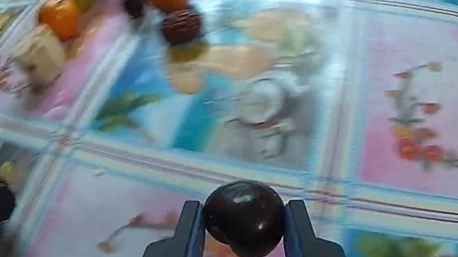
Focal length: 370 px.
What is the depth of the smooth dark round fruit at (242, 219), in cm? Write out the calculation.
True span: about 2.4 cm
Edge pixels: (225, 244), (268, 185)
Apparent span = sqrt((268 - 225)^2 + (244 - 185)^2) = 73 px
Depth = focal length * true span / apparent span = 370 * 2.4 / 73 = 12.2 cm
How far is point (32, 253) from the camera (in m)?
0.159
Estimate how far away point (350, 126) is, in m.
0.175
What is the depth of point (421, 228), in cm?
13.9
